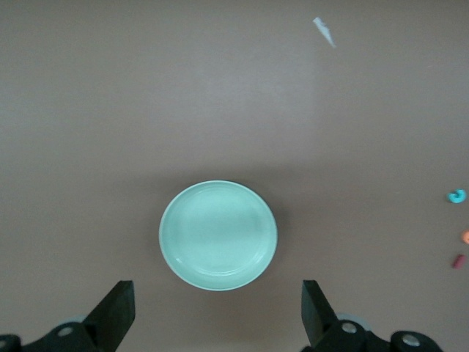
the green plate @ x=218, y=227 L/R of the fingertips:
Left.
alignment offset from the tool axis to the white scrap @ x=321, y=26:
14.3 cm to the right / 27.8 cm up.
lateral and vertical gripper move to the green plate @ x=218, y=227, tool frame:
2.2 cm to the left / 5.1 cm down.
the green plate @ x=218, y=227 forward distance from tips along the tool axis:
32.9 cm.
